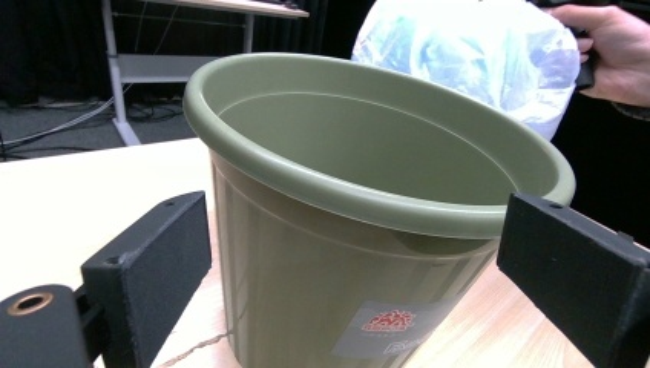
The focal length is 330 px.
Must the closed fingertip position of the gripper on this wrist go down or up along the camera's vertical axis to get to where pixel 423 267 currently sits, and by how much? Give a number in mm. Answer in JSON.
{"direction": "down", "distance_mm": 26}

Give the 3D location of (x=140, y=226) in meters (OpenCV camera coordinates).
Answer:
(-0.040, 0.009, 0.072)

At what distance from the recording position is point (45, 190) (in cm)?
37.2

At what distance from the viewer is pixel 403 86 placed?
265 millimetres

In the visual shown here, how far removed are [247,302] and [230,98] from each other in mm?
124

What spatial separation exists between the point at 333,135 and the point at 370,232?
173mm

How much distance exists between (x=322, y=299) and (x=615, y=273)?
11.0 cm

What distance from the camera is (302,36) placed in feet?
6.946

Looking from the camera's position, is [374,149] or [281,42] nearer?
[374,149]

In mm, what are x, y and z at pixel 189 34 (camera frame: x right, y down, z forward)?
(-778, -858, 1894)

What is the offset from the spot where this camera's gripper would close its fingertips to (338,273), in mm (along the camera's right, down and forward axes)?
(-4, 30, 25)

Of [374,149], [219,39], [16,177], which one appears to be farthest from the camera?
[219,39]

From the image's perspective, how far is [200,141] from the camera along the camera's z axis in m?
0.532

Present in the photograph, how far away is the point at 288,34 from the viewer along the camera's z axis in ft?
6.932

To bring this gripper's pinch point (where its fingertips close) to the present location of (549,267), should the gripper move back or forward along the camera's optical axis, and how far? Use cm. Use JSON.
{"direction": "back", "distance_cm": 3.7}

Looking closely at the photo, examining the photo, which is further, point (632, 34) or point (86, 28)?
point (86, 28)

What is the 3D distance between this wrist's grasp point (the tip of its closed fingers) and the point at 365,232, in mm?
14

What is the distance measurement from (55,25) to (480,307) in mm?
2258

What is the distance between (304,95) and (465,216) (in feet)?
0.603

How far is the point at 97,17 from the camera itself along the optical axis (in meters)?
1.763

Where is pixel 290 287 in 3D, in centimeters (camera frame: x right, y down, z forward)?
(-1.6, 4.7, 15.3)

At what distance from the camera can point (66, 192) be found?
1.232ft

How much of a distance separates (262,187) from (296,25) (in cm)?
220.5

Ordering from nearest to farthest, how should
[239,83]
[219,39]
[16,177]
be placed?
[239,83]
[16,177]
[219,39]

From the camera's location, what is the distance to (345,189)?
0.107 meters

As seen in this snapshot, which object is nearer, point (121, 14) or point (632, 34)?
point (632, 34)

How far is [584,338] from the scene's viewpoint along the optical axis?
69 millimetres
